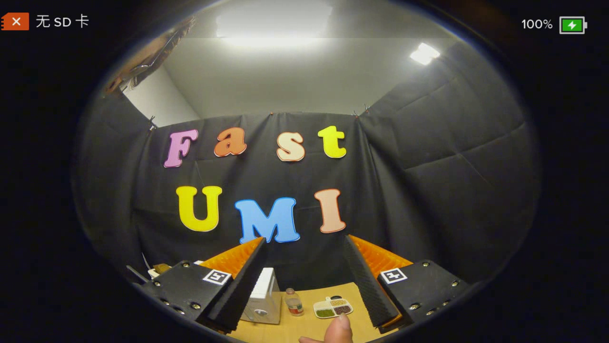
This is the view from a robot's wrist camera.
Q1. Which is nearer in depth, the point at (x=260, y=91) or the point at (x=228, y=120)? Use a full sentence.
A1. From the camera's viewpoint, the closer of the point at (x=260, y=91) and the point at (x=228, y=120) is the point at (x=228, y=120).

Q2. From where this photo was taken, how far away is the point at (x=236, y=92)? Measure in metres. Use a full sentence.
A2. The estimated depth of the point at (x=236, y=92) from the camera is 1.90 metres.

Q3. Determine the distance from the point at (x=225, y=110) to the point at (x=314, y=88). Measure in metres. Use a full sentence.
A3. Going straight from the point at (x=225, y=110) to the point at (x=314, y=88) covers 1.65 metres.

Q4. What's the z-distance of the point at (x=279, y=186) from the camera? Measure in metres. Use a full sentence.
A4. The z-distance from the camera to the point at (x=279, y=186) is 0.85 metres.

